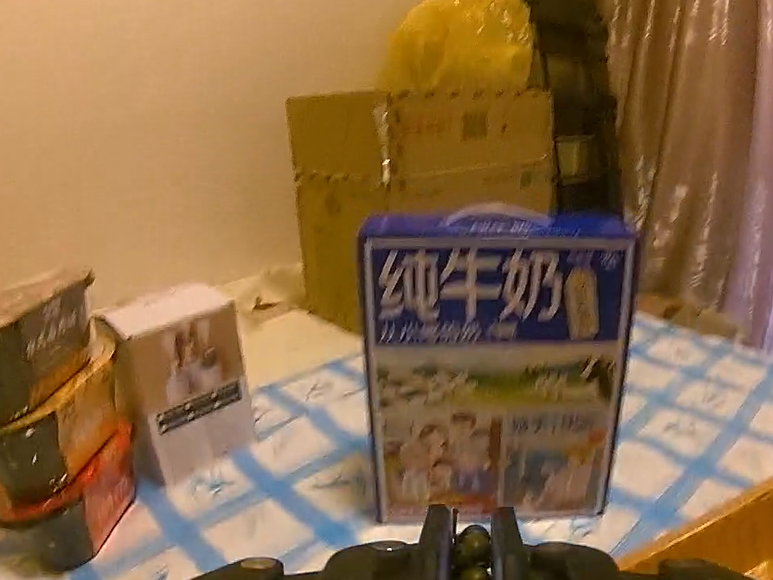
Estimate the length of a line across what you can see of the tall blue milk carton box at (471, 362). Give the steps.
Actual span ~ 21.7 cm
Edge pixels: (365, 367), (627, 357)
Span in the image = sqrt((627 - 365)**2 + (367 - 357)**2) = 262 px
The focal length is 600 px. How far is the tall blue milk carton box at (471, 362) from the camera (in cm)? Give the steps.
Distance from the camera = focal length * actual span / span in the image = 600 * 21.7 / 262 = 49.7 cm
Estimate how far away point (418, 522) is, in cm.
54.5
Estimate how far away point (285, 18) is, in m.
1.060
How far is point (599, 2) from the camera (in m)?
1.663
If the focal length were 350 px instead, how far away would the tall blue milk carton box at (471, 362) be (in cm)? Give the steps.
Distance from the camera = focal length * actual span / span in the image = 350 * 21.7 / 262 = 29.0 cm
